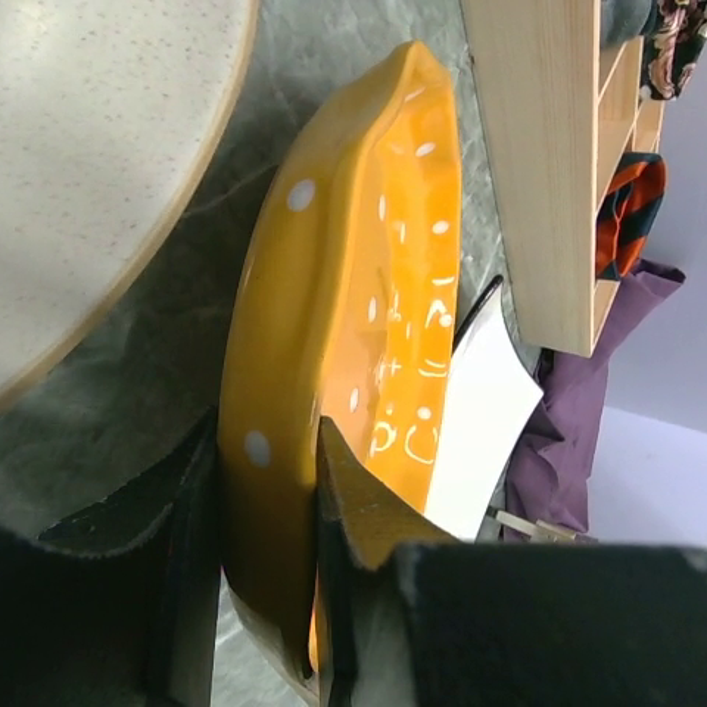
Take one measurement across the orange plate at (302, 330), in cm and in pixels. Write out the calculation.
Actual size ≈ 14.4 cm
Edges: (289, 673), (383, 61)
Size in pixels = √((383 − 289)² + (673 − 61)²) = 619 px
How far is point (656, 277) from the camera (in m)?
0.580
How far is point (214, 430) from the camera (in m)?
0.130
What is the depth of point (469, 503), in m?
0.409
